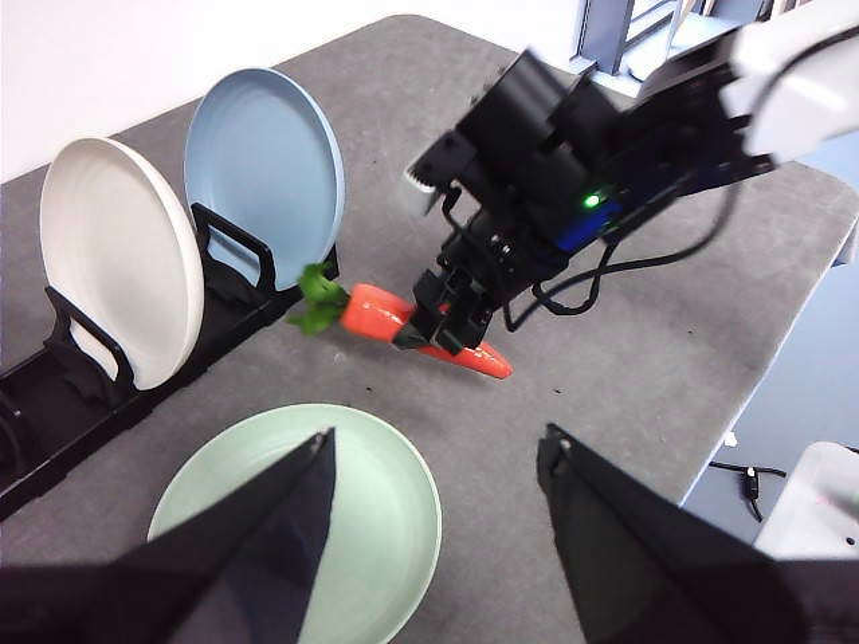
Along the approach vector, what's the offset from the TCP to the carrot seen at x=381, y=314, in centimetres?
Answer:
36.5 cm
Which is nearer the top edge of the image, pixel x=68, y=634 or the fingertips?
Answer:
The fingertips
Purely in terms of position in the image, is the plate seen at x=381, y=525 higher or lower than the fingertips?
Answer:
Lower
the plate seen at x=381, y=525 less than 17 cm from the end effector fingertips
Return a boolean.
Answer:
False
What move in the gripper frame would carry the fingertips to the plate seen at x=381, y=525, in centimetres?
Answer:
4.2 cm to the left, then 22.4 cm down, then 25.2 cm forward
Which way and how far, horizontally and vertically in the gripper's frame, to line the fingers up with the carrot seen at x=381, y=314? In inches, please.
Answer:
1.9 in to the left, then 3.9 in down
